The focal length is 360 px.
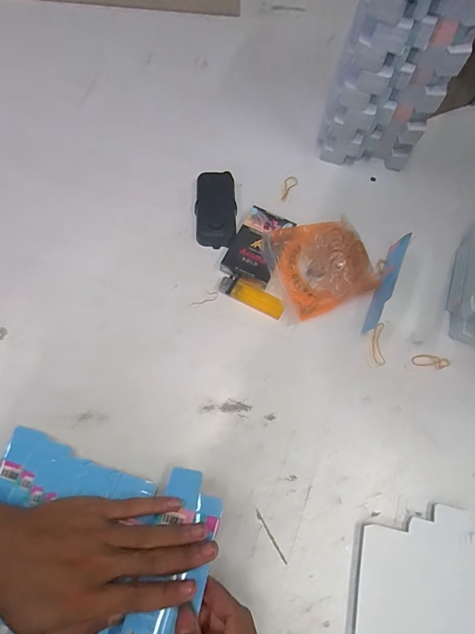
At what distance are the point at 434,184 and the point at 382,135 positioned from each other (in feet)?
0.360

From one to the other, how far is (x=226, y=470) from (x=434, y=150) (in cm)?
52.1

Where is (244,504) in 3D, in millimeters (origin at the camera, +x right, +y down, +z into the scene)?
(6, 182, 352)

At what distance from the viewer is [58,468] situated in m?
0.347

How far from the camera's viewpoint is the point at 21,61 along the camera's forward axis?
1.890 feet

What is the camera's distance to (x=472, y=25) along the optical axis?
0.353 m

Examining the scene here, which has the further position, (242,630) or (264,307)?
(264,307)

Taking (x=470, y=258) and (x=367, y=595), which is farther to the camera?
(x=470, y=258)

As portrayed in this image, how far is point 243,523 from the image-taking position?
13.61 inches

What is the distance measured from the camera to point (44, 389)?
0.382 m

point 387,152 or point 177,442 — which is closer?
point 177,442

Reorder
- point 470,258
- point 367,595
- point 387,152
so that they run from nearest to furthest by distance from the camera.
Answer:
point 367,595 < point 470,258 < point 387,152

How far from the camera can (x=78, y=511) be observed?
30.7cm

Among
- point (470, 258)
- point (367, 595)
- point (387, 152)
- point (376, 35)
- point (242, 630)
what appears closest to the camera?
point (242, 630)

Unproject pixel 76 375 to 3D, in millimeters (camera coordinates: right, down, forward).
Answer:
(-175, 64, 393)

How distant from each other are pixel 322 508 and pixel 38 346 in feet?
1.130

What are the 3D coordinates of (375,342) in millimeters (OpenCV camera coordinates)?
(159, 30, 419)

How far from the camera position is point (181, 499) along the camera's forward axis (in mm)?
321

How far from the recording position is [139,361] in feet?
1.329

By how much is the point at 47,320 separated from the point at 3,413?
10.6cm

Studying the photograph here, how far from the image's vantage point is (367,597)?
327 millimetres

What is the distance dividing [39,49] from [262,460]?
0.705 m

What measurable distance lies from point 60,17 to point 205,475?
758mm
